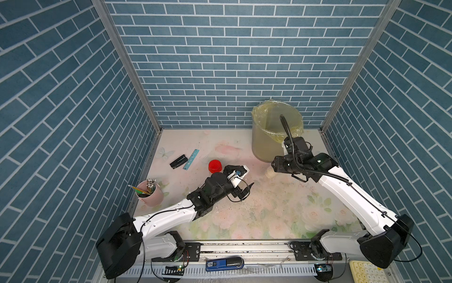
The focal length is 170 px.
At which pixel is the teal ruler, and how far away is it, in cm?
(192, 158), 107.4 cm
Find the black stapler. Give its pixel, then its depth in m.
(181, 160), 1.030 m
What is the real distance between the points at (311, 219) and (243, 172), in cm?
48.9
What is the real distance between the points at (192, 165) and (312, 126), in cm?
90.1
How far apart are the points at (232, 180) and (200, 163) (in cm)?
45.3
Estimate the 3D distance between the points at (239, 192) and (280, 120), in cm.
31.3
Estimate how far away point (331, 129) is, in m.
1.193
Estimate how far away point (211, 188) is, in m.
0.571
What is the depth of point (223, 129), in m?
1.259
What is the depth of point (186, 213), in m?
0.536
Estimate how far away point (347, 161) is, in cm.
102.1
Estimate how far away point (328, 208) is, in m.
0.885
